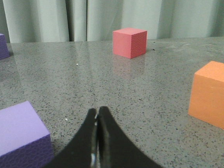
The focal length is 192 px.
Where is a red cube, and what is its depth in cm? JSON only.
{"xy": [129, 42], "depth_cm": 45.2}
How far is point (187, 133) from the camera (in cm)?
23.0
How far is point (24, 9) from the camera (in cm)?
62.3
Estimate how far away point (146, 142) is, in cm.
22.0
